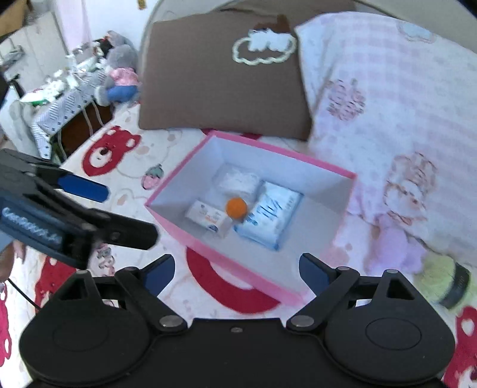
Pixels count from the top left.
(1) For a vector drawn from the purple plush toy to the orange egg-shaped sponge in image coordinates, does its horizontal component point right or left?
Solution: left
(2) Should the operator aim the camera further left or right to push the purple plush toy out of the frame sooner?
Solution: left
